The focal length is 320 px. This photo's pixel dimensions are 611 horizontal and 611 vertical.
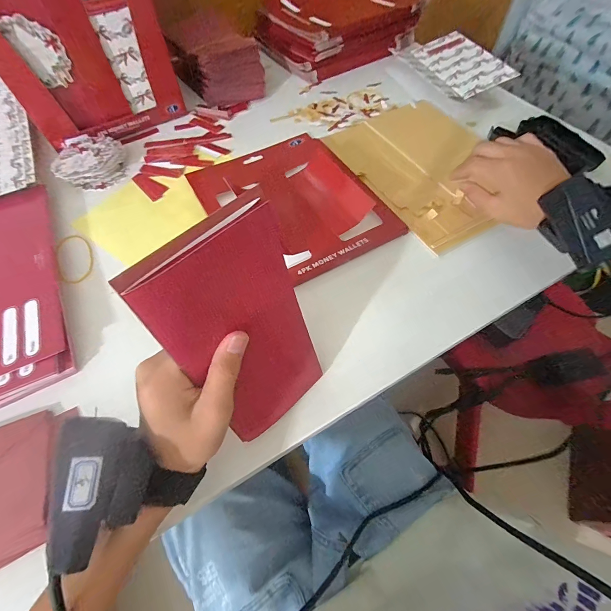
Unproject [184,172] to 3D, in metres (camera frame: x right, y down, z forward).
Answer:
(-0.168, -0.184, 0.442)

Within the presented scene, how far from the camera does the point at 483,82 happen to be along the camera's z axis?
48.4 cm

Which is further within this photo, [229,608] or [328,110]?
[328,110]

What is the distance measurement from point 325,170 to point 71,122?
357 mm

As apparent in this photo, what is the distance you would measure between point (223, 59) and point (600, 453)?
2.493ft

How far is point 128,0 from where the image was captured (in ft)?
1.273

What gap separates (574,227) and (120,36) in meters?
0.551

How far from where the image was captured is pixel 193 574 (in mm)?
319

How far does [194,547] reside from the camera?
0.323m

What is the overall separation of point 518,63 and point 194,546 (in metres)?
1.582

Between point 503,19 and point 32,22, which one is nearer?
point 32,22

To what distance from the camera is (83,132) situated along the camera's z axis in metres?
0.454

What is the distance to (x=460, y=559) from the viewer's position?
29.2 cm

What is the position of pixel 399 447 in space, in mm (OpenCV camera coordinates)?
(116, 174, 390)

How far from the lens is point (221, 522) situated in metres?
0.331

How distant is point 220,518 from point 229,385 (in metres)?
0.224

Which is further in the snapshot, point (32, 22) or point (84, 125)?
point (84, 125)

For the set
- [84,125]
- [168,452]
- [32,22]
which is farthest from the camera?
[84,125]

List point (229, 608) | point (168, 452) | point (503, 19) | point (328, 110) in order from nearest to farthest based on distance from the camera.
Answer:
point (168, 452)
point (229, 608)
point (328, 110)
point (503, 19)

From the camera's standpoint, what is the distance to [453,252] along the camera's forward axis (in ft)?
1.147

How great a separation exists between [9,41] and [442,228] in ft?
1.754

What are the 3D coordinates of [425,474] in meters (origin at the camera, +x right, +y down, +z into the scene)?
(0.142, 0.200, 0.376)

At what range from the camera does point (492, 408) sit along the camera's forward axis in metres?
0.601
